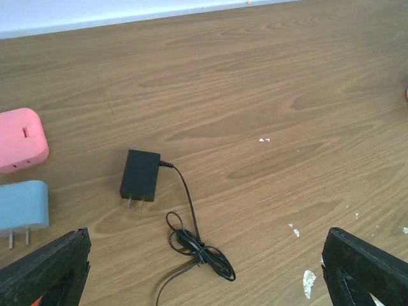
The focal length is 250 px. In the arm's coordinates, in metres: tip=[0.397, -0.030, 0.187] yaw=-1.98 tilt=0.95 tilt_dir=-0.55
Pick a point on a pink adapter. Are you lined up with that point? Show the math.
Pink adapter: pixel (22, 141)
Going straight down, the gripper lands at: (172, 272)
Gap right in the picture ~ -0.165 m
Gap up in the picture ~ 0.124 m
Picture right, in the arm's axes = (cos(yaw), sin(yaw)) = (cos(-1.98), sin(-1.98)) = (-0.398, -0.917)
Picture up, in the arm's axes = (-sin(yaw), cos(yaw)) = (0.917, -0.398)
Move = gap right * picture right + gap up * picture up = -0.165 * (-0.398, -0.917) + 0.124 * (0.917, -0.398) = (0.179, 0.102) m
Goal = tip + move = (0.397, -0.030) + (0.179, 0.102) = (0.576, 0.072) m
Distance to move = sqrt(0.179**2 + 0.102**2) = 0.206 m
Lined up (within 0.02 m)? 0.206 >= 0.02, so no
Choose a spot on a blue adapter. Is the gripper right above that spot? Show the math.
Blue adapter: pixel (22, 206)
Going straight down, the gripper lands at: (172, 272)
Gap right in the picture ~ -0.139 m
Gap up in the picture ~ 0.051 m
Picture right, in the arm's axes = (cos(yaw), sin(yaw)) = (cos(-1.98), sin(-1.98)) = (-0.398, -0.917)
Picture up, in the arm's axes = (-sin(yaw), cos(yaw)) = (0.917, -0.398)
Move = gap right * picture right + gap up * picture up = -0.139 * (-0.398, -0.917) + 0.051 * (0.917, -0.398) = (0.102, 0.107) m
Goal = tip + move = (0.397, -0.030) + (0.102, 0.107) = (0.499, 0.077) m
Distance to move = sqrt(0.102**2 + 0.107**2) = 0.148 m
Lined up (within 0.02 m)? 0.148 >= 0.02, so no
